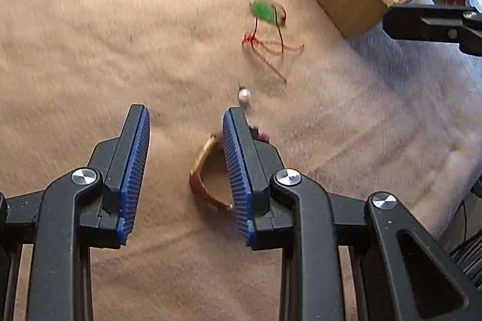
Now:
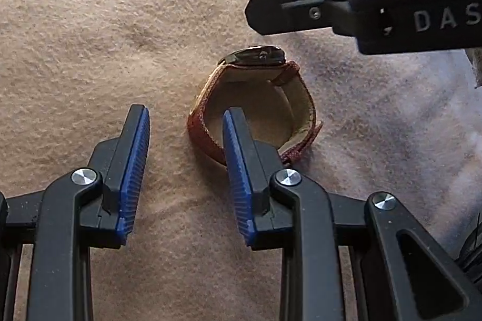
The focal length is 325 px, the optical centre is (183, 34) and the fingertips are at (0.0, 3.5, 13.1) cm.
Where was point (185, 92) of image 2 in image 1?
[187, 158]
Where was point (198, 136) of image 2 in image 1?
[197, 189]
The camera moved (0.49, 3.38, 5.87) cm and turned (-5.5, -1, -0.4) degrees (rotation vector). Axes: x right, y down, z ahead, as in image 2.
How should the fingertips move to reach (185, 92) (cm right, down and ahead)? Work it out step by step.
Match in image 1: (187, 158)
Lens distortion: too large to triangulate
Depth: about 14.8 cm
Right of the camera = (x - centre x) * depth / focal length = (185 - 183) * 14.8 / 325 = 0.1 cm
Down from the camera = (y - centre y) * depth / focal length = (92 - 34) * 14.8 / 325 = 2.6 cm
From the fingertips = (right, down, depth) - fingertips = (0.1, 2.6, 14.8) - (0.0, 3.5, 13.1) = (0.1, -0.9, 1.7) cm
Would closing now pinch that exact spot? no
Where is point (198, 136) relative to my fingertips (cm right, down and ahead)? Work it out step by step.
Match in image 1: (197, 189)
Lens distortion: too large to triangulate
Depth: about 13.2 cm
Right of the camera: about 0.6 cm
Down from the camera: about 4.3 cm
From the fingertips = (right, down, depth) - fingertips = (0.6, 4.3, 13.2) - (0.0, 3.5, 13.1) = (0.6, 0.8, 0.1) cm
Would closing now pinch that exact spot? yes
